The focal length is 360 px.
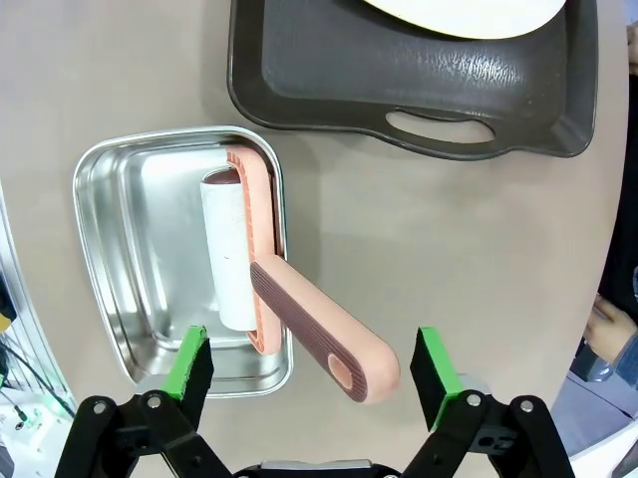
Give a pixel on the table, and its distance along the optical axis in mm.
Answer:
(429, 239), 276 mm

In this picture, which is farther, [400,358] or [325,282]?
[400,358]

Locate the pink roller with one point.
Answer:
(236,249)

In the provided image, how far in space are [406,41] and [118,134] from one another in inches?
8.36

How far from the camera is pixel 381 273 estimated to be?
0.923ft

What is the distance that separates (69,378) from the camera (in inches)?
11.35

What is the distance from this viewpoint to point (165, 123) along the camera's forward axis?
0.224 metres

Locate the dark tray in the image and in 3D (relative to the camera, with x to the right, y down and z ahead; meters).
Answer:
(329, 81), at (0.006, -0.109, 0.223)

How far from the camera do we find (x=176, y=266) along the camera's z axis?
0.853 feet

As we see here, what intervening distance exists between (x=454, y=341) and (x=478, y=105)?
210 millimetres

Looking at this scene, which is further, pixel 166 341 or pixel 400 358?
pixel 400 358

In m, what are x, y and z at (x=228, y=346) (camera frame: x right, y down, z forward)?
(-0.074, 0.082, 0.281)

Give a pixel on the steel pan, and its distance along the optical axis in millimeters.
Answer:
[131, 249], 244 millimeters

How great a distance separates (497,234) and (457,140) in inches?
3.55

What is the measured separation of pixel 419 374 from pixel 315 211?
0.155 m

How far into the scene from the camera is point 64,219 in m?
0.235

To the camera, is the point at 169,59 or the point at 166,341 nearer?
the point at 169,59

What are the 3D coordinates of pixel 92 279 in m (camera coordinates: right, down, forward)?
(-0.143, 0.021, 0.196)

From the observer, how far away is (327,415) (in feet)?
1.091

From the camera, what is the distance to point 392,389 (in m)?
0.120

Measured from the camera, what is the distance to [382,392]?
0.118 meters
